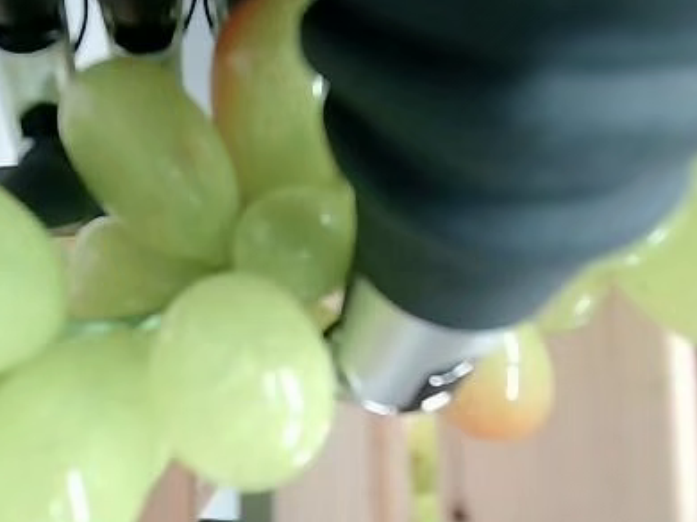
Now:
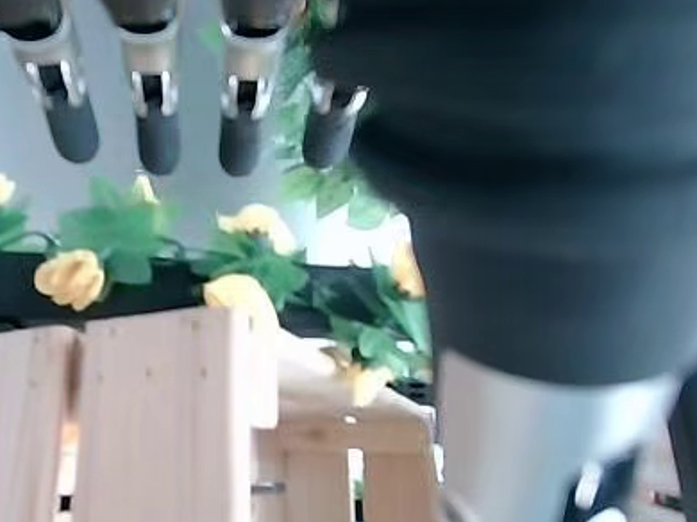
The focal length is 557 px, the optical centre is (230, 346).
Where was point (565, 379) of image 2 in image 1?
on the gripper
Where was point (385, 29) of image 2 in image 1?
on the gripper
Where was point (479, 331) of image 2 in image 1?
on the gripper
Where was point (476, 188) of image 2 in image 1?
on the gripper
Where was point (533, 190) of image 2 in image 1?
on the gripper
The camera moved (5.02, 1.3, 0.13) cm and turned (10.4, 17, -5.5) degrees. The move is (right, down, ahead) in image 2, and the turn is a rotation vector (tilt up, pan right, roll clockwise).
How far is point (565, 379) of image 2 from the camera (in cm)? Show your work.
Match in image 1: it moves with the camera, so can't triangulate
Depth: about 8.7 cm
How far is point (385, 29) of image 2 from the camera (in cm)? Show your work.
Match in image 1: it moves with the camera, so can't triangulate
Depth: about 6.1 cm
